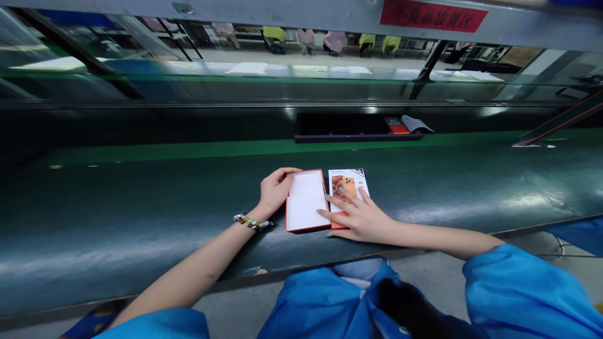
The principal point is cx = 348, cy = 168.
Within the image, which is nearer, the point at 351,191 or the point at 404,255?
the point at 351,191

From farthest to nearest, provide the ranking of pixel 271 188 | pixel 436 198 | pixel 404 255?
pixel 404 255 → pixel 436 198 → pixel 271 188

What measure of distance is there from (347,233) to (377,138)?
41.9 centimetres

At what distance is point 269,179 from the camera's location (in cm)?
32.2

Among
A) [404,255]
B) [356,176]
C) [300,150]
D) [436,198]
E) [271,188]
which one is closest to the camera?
[271,188]

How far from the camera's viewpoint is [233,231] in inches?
10.53

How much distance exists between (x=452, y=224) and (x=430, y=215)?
0.192 ft

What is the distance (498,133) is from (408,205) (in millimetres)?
677

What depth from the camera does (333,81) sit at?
3.614 ft

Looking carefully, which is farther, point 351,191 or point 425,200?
point 425,200

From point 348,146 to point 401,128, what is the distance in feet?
0.866

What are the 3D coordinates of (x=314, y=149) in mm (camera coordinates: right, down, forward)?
(-116, -86, 502)

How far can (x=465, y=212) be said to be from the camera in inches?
15.36

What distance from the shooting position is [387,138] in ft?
1.802

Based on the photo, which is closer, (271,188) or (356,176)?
(271,188)

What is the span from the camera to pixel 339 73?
1080 millimetres

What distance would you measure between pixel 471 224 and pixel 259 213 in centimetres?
50.1

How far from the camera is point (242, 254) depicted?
29.1 cm

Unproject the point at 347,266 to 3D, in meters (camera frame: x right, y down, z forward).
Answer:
(-0.001, 0.349, 0.394)

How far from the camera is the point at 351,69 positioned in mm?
1158

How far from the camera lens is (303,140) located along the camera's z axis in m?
0.510

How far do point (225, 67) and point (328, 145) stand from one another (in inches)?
46.97

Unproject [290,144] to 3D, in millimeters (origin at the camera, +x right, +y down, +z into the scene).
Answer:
(-201, -109, 512)
